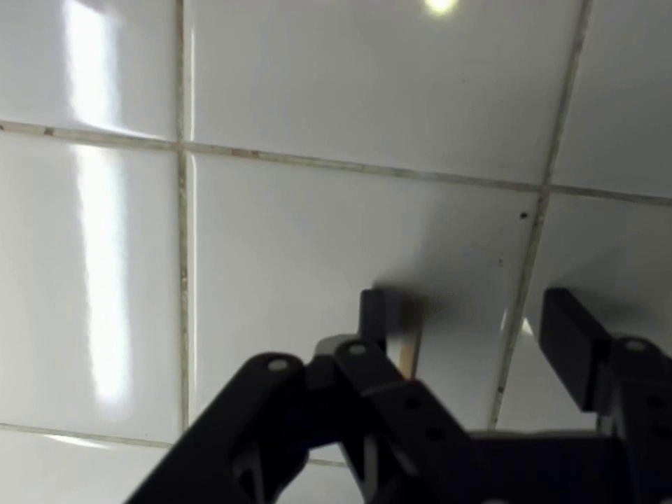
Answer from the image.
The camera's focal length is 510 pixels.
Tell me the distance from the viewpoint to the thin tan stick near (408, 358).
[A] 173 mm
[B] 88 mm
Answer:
[A]
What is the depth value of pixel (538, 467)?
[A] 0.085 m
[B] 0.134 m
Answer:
[A]
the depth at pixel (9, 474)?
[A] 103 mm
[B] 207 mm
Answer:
[B]
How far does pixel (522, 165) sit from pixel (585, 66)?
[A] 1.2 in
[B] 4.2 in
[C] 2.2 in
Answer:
[A]
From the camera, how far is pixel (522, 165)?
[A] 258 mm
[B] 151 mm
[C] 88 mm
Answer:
[B]
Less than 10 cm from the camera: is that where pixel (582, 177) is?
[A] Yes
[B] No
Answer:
[B]
